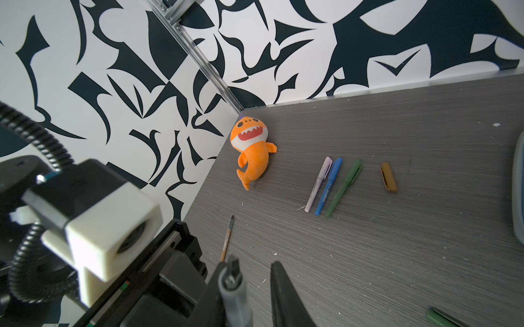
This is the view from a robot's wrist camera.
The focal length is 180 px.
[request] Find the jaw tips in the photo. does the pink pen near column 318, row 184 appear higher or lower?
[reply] Higher
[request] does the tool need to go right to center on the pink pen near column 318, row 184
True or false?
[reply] True
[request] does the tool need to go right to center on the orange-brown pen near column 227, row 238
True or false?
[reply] False
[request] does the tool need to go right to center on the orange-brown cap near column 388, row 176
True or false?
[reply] True
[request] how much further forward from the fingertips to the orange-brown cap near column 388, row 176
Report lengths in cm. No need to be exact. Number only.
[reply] 24
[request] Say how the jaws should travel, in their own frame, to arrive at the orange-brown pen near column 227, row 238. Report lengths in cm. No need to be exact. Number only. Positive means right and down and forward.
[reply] [-6, 31, 31]
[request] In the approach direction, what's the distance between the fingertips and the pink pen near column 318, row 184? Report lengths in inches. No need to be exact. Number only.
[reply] 12
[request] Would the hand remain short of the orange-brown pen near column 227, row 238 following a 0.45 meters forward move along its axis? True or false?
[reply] False
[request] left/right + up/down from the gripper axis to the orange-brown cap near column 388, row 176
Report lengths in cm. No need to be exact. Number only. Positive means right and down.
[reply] [27, 9]
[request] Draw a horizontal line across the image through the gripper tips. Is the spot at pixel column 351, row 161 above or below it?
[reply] Above
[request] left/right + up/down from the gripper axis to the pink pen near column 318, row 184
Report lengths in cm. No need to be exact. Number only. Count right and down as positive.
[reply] [17, 15]
